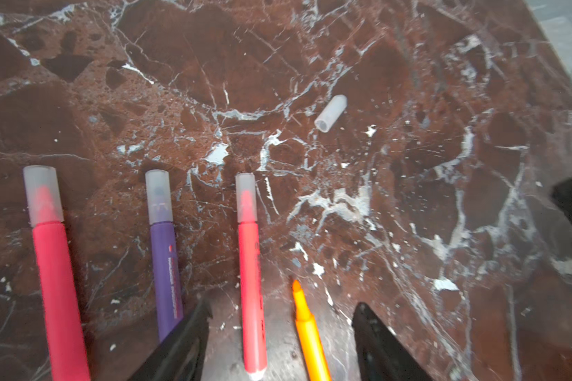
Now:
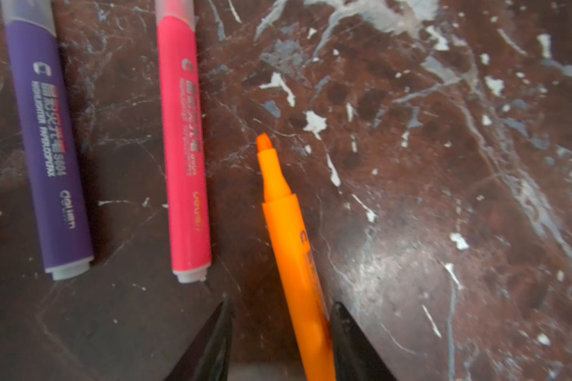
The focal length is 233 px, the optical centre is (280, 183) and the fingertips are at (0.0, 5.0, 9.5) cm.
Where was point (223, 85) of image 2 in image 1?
[270, 249]
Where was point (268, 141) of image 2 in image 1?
[299, 285]
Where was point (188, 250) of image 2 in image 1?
[259, 359]
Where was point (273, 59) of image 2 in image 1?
[295, 234]
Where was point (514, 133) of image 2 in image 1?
[407, 271]
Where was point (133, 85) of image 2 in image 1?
[217, 250]
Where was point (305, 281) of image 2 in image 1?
[323, 370]
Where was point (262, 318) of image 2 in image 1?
out of view
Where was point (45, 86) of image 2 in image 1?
[173, 258]
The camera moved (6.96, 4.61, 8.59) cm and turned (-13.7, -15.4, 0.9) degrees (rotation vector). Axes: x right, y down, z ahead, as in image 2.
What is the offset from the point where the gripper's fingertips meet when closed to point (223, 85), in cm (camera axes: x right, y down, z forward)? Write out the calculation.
Match in image 1: (270, 249)
Lens distortion: small
Corrected for the turn = (270, 249) rotated by (13.7, 15.4, -0.9) degrees = (334, 192)
Parallax in x = 334 − 223 = 111 px
Pixels from centre = 334 − 280 = 54 px
Depth = (focal length × move right − pixels from centre × move ahead) / parallax = (233 × 6.96 − 54 × 8.59) / 111 = (1621.68 − 463.86) / 111 = 1157.82 / 111 = 10.4 cm
Right of the camera ≈ -2.6 cm
Down from the camera ≈ -4.2 cm
From the fingertips = (right, down, depth) − fingertips = (-2.6, -4.2, 10.4) − (0.0, 5.0, 9.5) = (-2.6, -9.2, 0.9) cm
Would the fingertips close on that exact spot? no
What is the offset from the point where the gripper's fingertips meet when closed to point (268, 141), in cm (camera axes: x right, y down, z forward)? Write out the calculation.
Match in image 1: (299, 285)
Lens distortion: small
Corrected for the turn = (299, 285) rotated by (13.7, 15.4, -0.9) degrees = (363, 227)
Parallax in x = 363 − 268 = 95 px
Pixels from centre = 363 − 280 = 83 px
Depth = (focal length × move right − pixels from centre × move ahead) / parallax = (233 × 6.96 − 83 × 8.59) / 95 = (1621.68 − 712.97) / 95 = 908.71 / 95 = 9.6 cm
Right of the camera = (x − centre x) × depth / focal length = (268 − 280) × 9.6 / 233 = -0.5 cm
Down from the camera = (y − centre y) × depth / focal length = (141 − 183) × 9.6 / 233 = -1.7 cm
From the fingertips = (right, down, depth) − fingertips = (-0.5, -1.7, 9.6) − (0.0, 5.0, 9.5) = (-0.5, -6.7, 0.1) cm
Would the fingertips close on that exact spot? no
